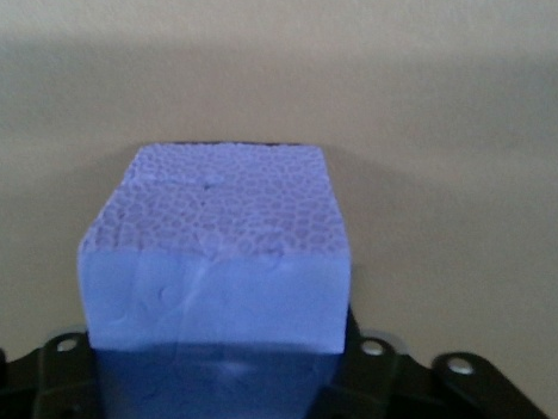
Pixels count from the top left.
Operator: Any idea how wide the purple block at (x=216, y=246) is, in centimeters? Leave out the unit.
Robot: 6
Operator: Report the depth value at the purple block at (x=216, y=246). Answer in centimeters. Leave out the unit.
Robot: 10
